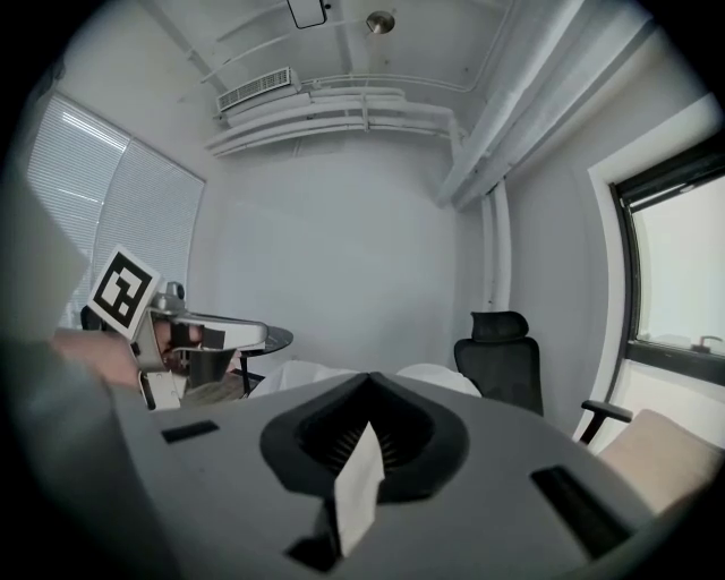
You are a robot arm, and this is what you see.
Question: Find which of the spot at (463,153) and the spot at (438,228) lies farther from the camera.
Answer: The spot at (438,228)

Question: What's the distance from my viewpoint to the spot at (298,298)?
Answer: About 1.66 meters

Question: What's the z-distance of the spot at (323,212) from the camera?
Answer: About 1.67 meters

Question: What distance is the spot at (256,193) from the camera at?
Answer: About 1.75 meters

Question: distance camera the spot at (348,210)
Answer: About 1.65 meters

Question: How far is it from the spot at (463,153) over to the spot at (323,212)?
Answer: About 1.36 meters

